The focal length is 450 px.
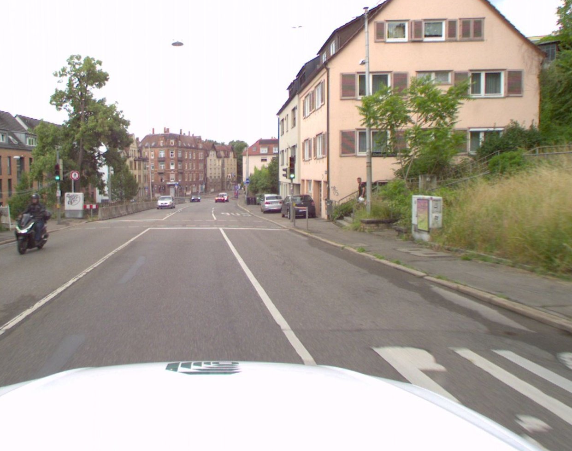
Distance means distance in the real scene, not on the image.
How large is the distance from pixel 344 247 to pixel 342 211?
32.3ft

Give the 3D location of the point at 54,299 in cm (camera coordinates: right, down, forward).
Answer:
(-354, 113, 634)

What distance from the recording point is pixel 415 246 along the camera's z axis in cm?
1338

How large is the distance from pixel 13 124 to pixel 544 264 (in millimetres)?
64407

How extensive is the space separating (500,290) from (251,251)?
6134mm

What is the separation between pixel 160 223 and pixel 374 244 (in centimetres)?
1358

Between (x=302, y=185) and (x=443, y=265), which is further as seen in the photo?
(x=302, y=185)

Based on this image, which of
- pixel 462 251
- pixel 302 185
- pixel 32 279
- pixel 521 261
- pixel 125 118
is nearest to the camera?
pixel 32 279

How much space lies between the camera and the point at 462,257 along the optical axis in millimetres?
11001

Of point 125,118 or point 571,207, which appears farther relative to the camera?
point 125,118

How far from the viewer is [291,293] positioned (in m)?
7.24

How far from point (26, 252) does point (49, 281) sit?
487 centimetres

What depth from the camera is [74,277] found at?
8.06 meters

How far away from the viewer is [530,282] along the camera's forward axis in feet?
27.8

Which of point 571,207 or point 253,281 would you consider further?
point 571,207

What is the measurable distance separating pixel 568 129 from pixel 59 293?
26698 mm

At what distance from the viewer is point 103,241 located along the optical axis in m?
14.3

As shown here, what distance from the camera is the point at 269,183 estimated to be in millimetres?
48362

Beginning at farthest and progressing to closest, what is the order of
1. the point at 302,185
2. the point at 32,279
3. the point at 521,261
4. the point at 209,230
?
1. the point at 302,185
2. the point at 209,230
3. the point at 521,261
4. the point at 32,279

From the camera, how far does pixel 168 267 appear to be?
31.0ft

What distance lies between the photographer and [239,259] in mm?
10648

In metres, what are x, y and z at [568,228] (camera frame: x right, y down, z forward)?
(4.81, 0.01, 9.11)

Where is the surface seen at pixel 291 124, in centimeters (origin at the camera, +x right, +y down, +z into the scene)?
(19, -822, 3702)
